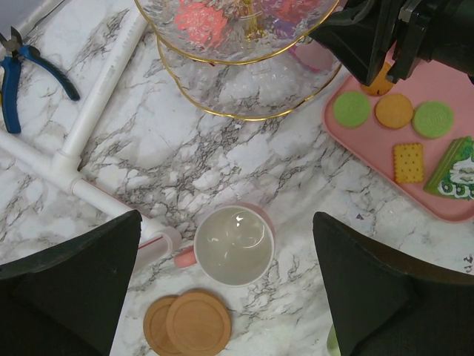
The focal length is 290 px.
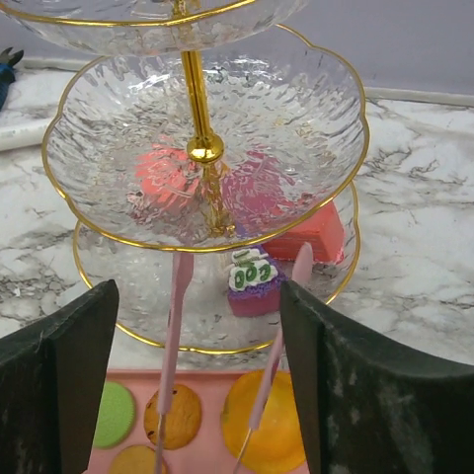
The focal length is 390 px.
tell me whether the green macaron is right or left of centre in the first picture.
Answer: Right
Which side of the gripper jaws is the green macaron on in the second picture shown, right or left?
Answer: Left
